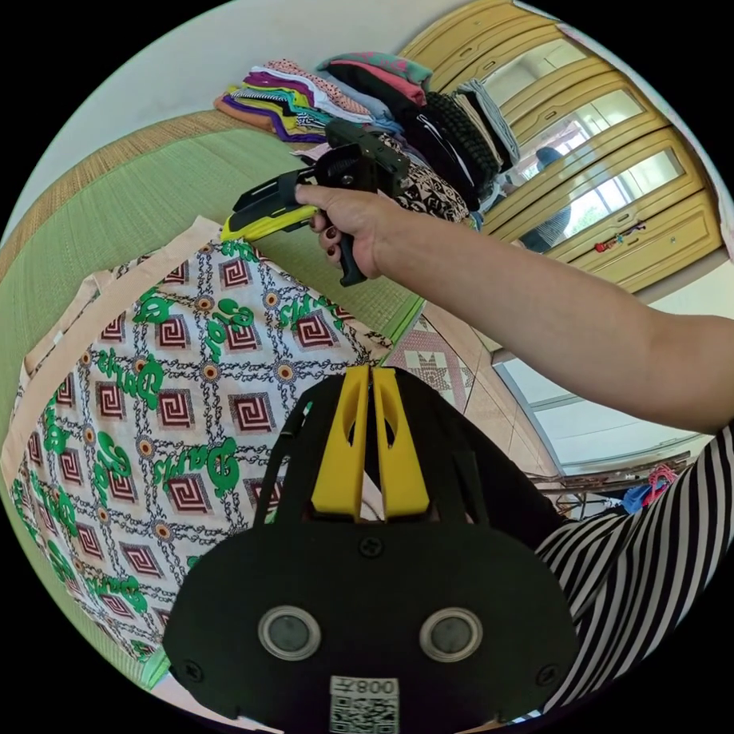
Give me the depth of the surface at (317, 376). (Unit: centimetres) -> Roughly 40.5 centimetres from the viewpoint.
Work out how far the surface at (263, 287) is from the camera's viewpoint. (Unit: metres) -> Looks like 0.432 metres.
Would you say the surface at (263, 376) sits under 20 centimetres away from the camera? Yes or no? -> no
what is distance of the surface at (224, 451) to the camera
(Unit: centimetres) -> That's 28.4 centimetres.
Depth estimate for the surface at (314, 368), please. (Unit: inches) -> Around 16.1 inches.
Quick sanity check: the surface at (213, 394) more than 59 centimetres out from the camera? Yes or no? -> no
